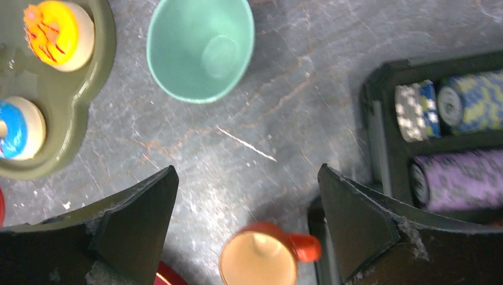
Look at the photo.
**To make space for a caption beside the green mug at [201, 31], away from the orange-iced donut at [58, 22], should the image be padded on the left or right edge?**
right

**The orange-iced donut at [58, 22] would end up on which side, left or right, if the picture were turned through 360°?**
left

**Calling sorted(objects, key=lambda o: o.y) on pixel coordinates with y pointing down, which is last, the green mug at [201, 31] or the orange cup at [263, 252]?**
the orange cup

